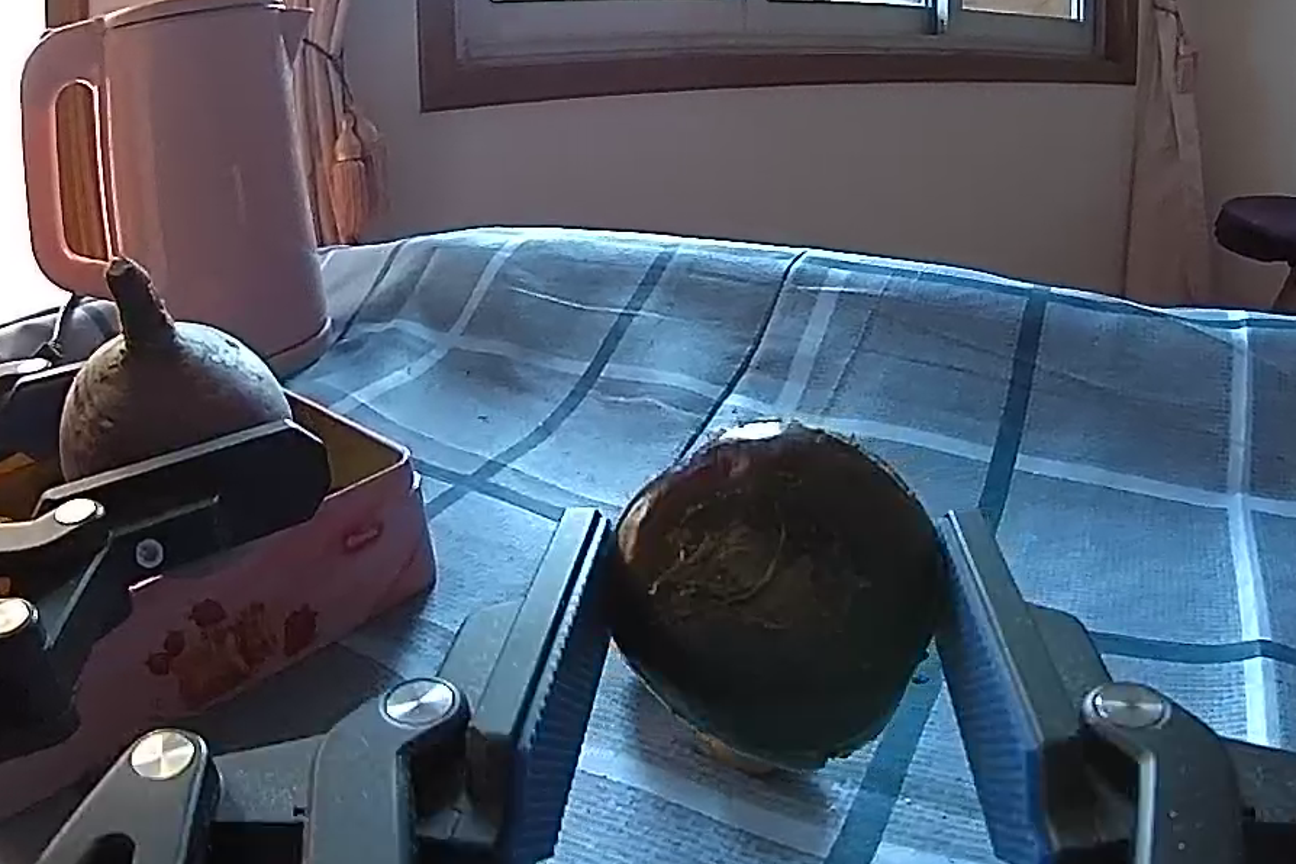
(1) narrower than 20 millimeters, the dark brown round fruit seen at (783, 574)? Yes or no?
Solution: No.
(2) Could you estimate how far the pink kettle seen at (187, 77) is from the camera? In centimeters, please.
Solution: 41.2 centimeters.
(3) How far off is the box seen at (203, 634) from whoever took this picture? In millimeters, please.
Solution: 212 millimeters.
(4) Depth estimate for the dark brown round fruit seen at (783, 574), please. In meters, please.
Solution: 0.101 meters.
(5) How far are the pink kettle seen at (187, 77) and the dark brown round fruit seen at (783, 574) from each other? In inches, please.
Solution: 18.8 inches.
